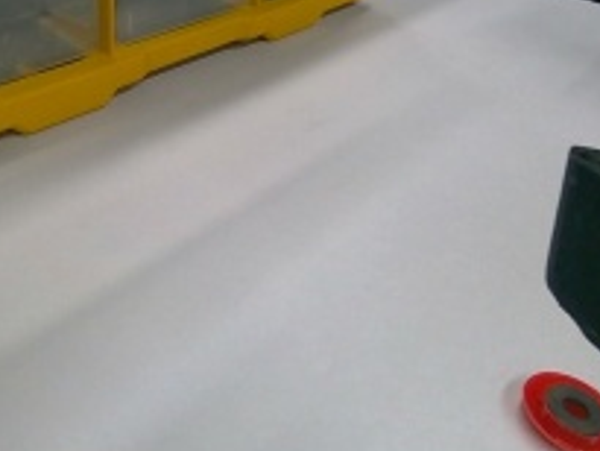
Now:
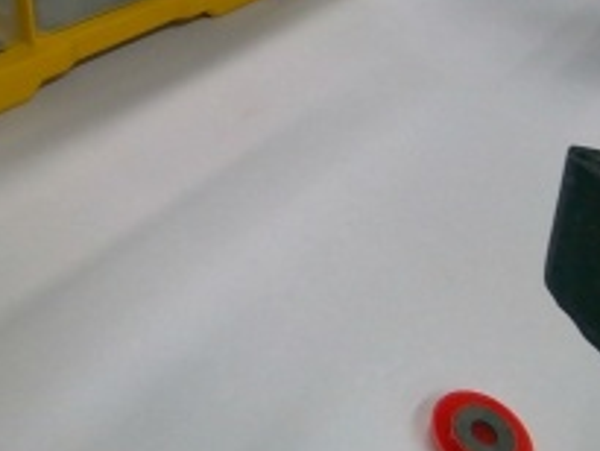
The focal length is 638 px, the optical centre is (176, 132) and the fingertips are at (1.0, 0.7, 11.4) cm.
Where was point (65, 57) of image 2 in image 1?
[140, 67]
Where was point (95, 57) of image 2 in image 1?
[165, 70]
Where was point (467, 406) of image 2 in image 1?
[556, 385]
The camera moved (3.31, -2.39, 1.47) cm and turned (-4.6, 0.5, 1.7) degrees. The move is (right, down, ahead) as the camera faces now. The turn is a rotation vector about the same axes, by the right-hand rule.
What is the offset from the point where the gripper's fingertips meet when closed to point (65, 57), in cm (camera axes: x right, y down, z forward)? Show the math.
Same point in image 1: (140, 67)
Lens distortion: small
Without the rotation = (140, 67) rotated by (4.6, -0.5, -1.7) degrees = (131, 16)
Shift in x = 131 - 65 = 66 px
Pixels from centre = 131 - 176 = -45 px
Depth = (focal length * move right - pixels from centre * move ahead) / shift = (638 * 3.31 - (-45) * 1.47) / 66 = (2111.78 - (-66.15)) / 66 = 2177.93 / 66 = 33.0 cm
Right of the camera = (x - centre x) * depth / focal length = (65 - 176) * 33.0 / 638 = -5.7 cm
Down from the camera = (y - centre y) * depth / focal length = (57 - 132) * 33.0 / 638 = -3.9 cm
From the fingertips = (right, down, depth) - fingertips = (-5.7, -3.9, 33.0) - (1.0, 0.7, 11.4) = (-6.7, -4.6, 21.6) cm
Between the fingers? no
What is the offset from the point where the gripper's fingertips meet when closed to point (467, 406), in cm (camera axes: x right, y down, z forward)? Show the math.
Same point in image 1: (556, 385)
Lens distortion: small
Without the rotation = (556, 385) rotated by (4.6, -0.5, -1.7) degrees = (545, 316)
Shift in y = 316 - 406 = -90 px
Pixels from centre = 316 - 132 = 184 px
Depth = (focal length * move down - pixels from centre * move ahead) / shift = (638 * (-2.39) - 184 * 1.47) / (-90) = (-1524.82 - 270.48) / (-90) = -1795.3 / (-90) = 19.9 cm
Right of the camera = (x - centre x) * depth / focal length = (467 - 176) * 19.9 / 638 = 9.1 cm
Down from the camera = (y - centre y) * depth / focal length = (406 - 132) * 19.9 / 638 = 8.5 cm
From the fingertips = (right, down, depth) - fingertips = (9.1, 8.5, 19.9) - (1.0, 0.7, 11.4) = (8.1, 7.8, 8.5) cm
Between the fingers? no
